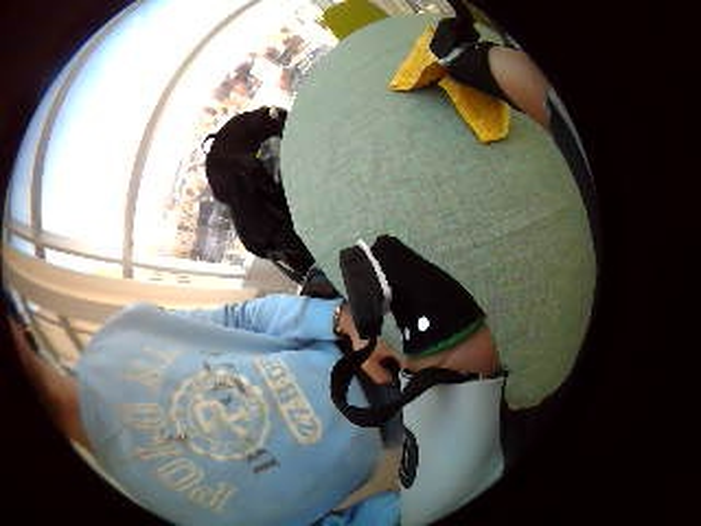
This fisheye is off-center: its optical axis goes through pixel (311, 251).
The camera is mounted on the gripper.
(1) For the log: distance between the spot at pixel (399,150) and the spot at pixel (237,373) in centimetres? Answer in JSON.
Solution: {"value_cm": 34.4}
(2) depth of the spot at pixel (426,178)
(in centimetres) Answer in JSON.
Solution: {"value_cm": 15.1}
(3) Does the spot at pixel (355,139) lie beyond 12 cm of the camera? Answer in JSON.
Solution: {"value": true}
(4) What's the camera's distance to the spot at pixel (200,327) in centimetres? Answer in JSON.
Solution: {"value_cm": 23.6}
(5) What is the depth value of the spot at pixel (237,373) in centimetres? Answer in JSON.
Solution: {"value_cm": 17.3}
